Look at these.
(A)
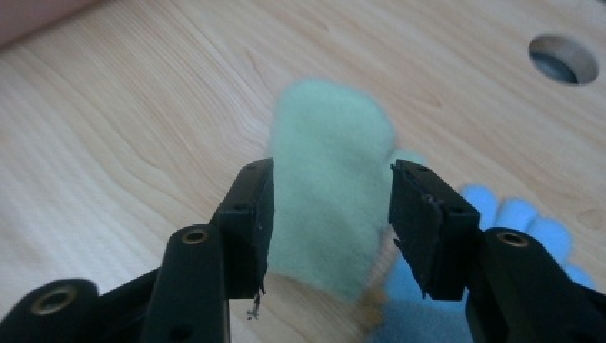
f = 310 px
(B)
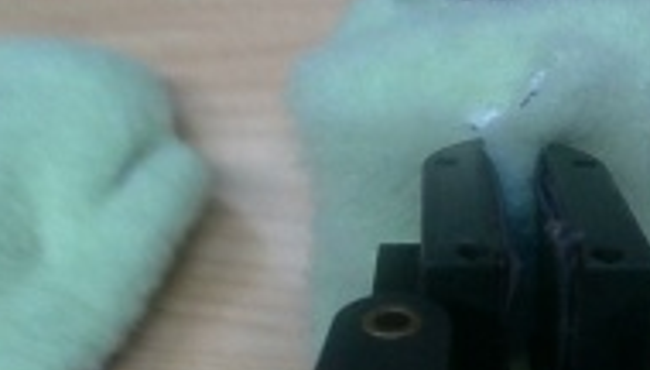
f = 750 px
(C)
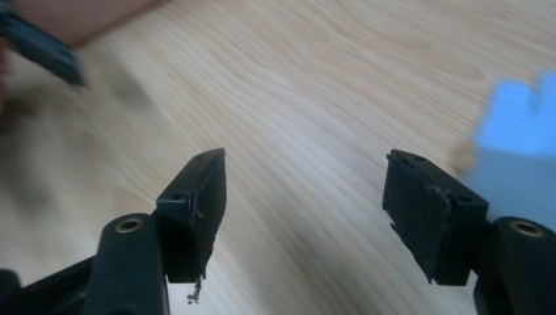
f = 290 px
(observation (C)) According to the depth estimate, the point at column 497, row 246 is 0.061m from the camera.
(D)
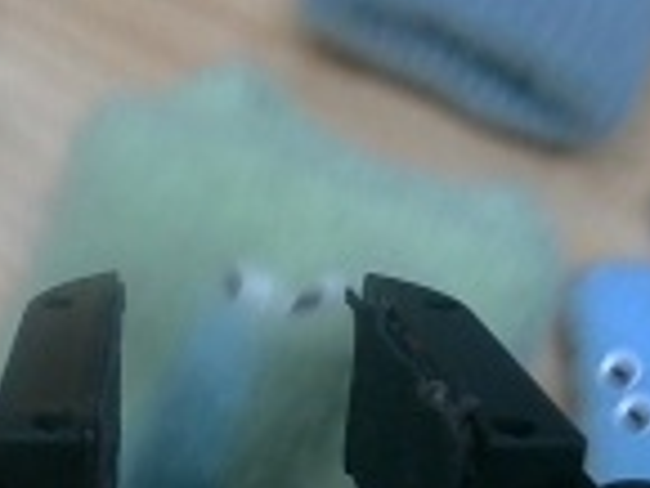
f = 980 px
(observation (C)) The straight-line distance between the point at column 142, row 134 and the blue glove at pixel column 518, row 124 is 0.230m.
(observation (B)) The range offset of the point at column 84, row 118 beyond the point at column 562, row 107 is 0.081m.
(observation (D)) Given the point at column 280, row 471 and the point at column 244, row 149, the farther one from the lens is the point at column 244, row 149.
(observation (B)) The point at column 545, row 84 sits 0.092m from the camera.
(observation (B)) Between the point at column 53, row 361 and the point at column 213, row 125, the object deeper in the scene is the point at column 213, row 125.
